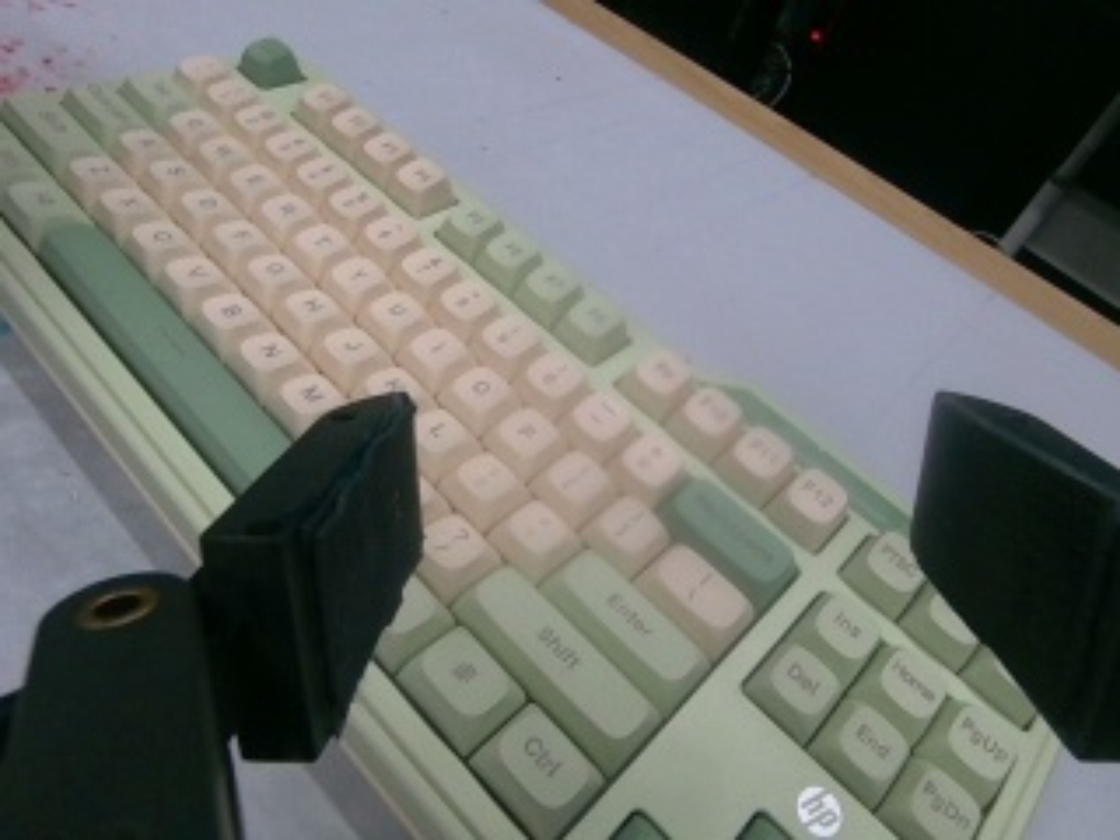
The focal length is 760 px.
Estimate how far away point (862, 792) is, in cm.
16.7
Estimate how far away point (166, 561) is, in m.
0.187
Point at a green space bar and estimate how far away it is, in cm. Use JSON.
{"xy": [208, 407], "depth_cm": 18.8}
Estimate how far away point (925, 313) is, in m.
0.367
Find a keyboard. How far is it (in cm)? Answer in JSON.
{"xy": [677, 663], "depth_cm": 17.2}
